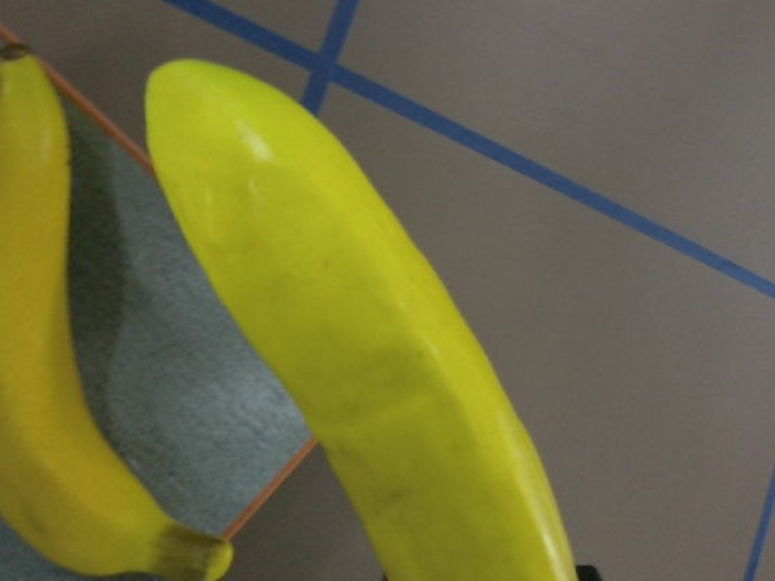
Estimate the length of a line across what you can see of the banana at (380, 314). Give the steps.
Real span ≈ 4.1 cm
Edges: (279, 375), (438, 280)
Span in the image = √((438 − 279)² + (375 − 280)²) = 185 px
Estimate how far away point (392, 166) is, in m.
0.348
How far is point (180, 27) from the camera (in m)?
0.304
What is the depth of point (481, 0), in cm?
36.8
